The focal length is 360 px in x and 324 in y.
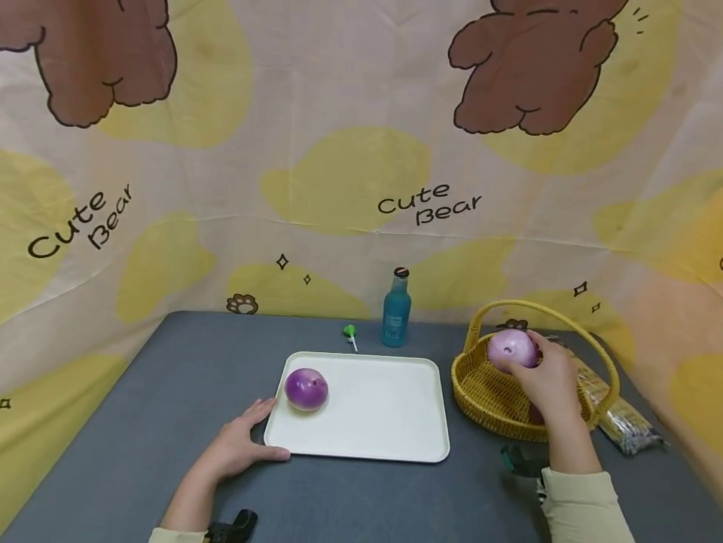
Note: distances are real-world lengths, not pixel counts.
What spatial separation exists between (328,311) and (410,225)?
31.8 cm

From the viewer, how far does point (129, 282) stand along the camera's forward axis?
0.65 meters

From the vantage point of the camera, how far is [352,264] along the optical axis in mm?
747

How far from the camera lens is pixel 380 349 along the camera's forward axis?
79.0 cm

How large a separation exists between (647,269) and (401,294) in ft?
1.56

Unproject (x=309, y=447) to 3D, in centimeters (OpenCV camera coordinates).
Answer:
(-8.4, 31.5, 57.3)

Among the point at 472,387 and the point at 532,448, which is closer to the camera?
the point at 532,448

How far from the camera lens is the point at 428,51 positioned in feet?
1.60

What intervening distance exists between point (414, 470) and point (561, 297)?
504 mm

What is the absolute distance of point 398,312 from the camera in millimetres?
720

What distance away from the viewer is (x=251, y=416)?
577 millimetres

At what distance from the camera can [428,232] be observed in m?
0.69

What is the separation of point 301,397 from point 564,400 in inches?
15.97

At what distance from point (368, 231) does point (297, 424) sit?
0.40 m

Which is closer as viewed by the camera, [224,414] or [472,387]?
[224,414]

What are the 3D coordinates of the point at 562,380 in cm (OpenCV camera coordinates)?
(27.8, 16.7, 49.1)

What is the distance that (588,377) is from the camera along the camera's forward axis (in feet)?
2.24

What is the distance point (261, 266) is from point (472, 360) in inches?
19.17

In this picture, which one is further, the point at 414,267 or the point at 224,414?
the point at 414,267

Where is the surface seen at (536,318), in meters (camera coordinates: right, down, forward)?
(0.403, 0.120, 0.819)

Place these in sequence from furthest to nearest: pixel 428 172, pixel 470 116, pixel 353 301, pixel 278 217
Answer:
pixel 353 301, pixel 278 217, pixel 428 172, pixel 470 116

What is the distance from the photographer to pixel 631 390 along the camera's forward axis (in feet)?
2.44

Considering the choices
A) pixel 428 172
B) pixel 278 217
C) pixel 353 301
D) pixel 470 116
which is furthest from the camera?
pixel 353 301
